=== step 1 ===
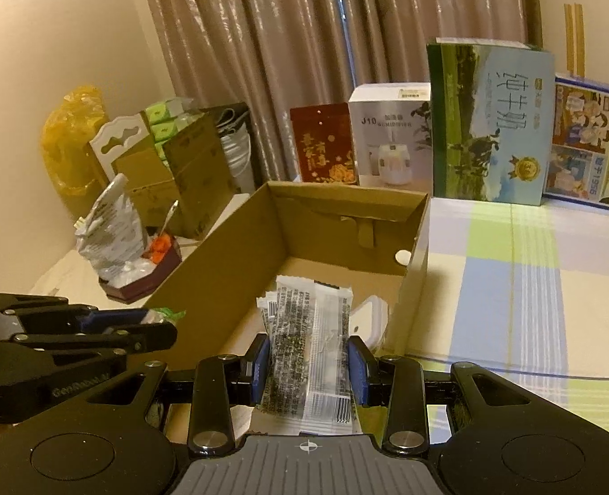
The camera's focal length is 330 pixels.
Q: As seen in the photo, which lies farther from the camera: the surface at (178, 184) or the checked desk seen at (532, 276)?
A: surface at (178, 184)
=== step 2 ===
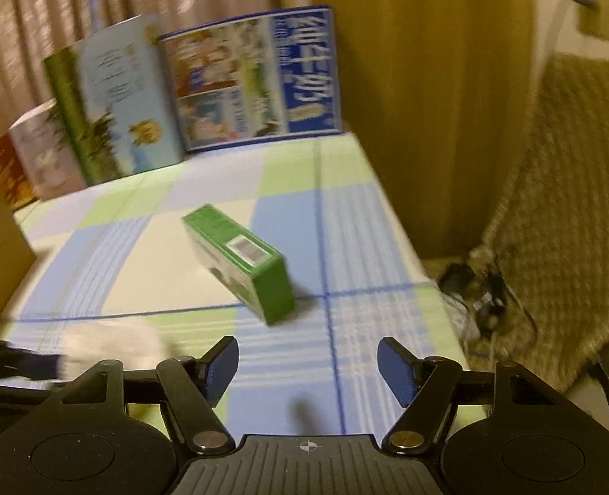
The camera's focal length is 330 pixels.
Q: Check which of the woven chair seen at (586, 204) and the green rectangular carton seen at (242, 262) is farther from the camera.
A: woven chair
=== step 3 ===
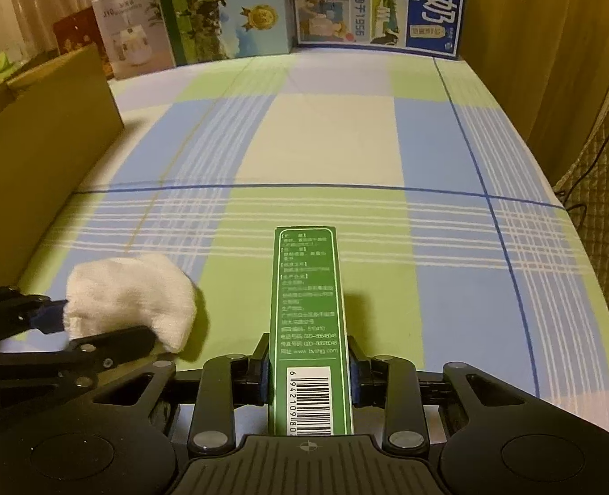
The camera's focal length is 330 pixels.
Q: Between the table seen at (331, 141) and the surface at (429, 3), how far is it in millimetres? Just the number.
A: 348
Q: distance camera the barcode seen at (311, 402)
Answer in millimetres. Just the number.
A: 99
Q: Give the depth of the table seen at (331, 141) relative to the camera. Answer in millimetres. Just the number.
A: 318
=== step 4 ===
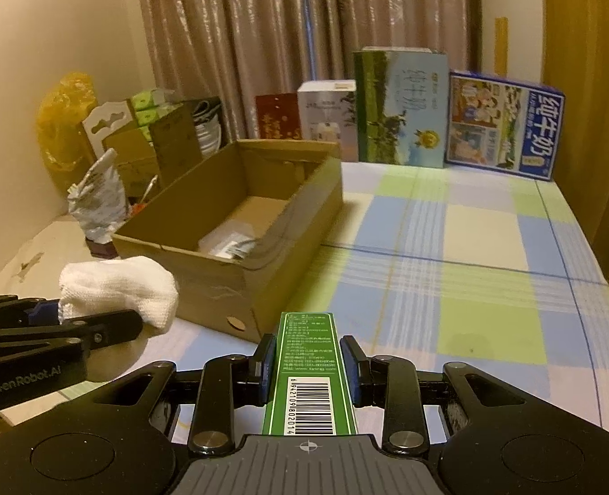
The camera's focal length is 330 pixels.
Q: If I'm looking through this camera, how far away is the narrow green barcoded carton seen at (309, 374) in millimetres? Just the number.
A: 106
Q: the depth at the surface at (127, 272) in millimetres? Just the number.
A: 192
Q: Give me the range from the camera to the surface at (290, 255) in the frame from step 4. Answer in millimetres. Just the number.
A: 428
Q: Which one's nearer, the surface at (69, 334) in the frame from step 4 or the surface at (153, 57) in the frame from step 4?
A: surface at (69, 334) in the frame from step 4
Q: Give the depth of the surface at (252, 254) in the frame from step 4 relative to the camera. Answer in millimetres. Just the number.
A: 335
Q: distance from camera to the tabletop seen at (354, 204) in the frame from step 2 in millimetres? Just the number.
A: 378
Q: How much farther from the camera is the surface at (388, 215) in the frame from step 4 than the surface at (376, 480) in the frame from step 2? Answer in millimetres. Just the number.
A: 552
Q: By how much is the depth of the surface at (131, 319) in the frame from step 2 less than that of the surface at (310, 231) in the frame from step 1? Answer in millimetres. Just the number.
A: 178
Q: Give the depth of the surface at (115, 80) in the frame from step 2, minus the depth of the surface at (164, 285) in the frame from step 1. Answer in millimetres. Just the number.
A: 127
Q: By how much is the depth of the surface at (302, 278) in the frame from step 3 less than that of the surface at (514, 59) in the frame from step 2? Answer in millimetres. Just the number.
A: 425
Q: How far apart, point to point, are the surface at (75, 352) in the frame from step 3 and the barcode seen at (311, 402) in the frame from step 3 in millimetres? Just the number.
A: 107
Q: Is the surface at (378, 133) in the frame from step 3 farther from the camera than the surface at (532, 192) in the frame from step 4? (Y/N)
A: N.
